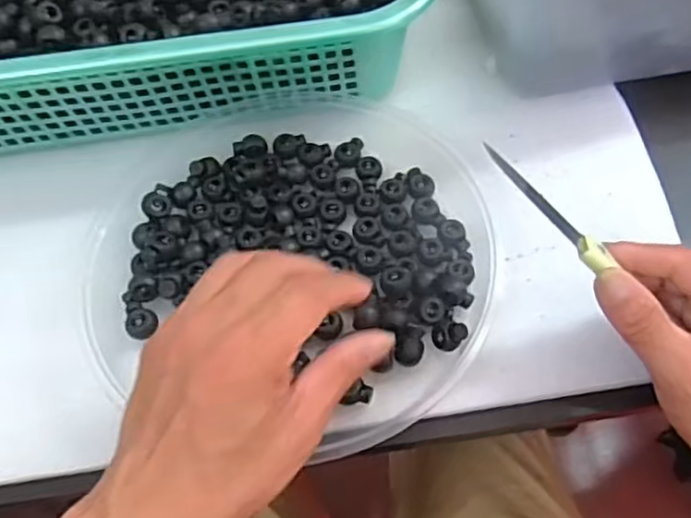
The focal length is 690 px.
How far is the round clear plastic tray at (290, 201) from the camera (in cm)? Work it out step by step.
Edge pixels: (84, 286), (494, 283)
True size ≈ 24.8 cm
Apparent size = √((494 - 84)² + (286 - 283)²) = 410 px
Distance from the camera = focal length · true size / apparent size = 690 · 24.8 / 410 = 41.7 cm
